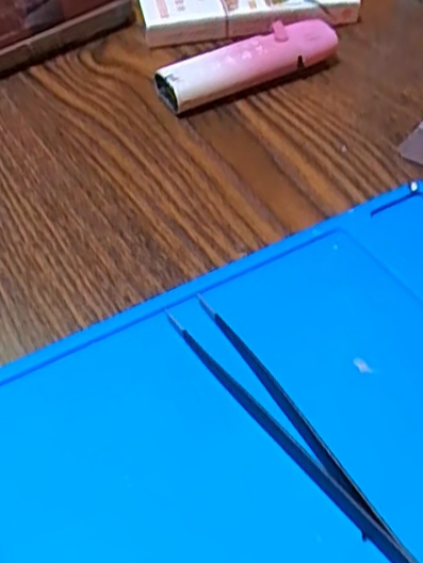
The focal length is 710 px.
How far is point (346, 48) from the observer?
0.355 metres

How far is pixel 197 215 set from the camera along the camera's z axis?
27.4 centimetres

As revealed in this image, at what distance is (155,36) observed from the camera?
0.351 metres

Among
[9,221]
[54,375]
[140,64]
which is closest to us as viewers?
[54,375]

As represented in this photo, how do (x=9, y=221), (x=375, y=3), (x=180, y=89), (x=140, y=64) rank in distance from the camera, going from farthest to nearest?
(x=375, y=3), (x=140, y=64), (x=180, y=89), (x=9, y=221)

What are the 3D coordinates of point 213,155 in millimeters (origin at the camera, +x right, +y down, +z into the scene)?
(0, -52, 301)

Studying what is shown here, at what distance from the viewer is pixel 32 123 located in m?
0.314

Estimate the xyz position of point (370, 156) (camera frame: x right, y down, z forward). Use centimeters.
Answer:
(6.4, -5.0, 29.7)

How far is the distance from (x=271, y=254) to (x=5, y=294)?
0.095 m

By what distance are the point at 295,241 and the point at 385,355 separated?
2.17 inches

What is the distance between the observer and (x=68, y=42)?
35.5 centimetres

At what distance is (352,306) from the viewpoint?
0.782 ft

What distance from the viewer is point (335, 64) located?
13.43 inches

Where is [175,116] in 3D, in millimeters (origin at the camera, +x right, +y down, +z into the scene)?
(-16, -71, 317)

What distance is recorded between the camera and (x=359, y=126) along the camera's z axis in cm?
31.2

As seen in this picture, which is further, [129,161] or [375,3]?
[375,3]

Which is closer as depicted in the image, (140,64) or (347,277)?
(347,277)

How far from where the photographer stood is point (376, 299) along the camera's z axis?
0.241 m

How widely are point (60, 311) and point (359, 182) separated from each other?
0.420 ft

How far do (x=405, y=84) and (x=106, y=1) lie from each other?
0.497 ft

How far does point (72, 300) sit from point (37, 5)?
0.190m

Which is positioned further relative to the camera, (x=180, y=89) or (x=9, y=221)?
(x=180, y=89)

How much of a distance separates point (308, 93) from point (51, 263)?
0.481 feet
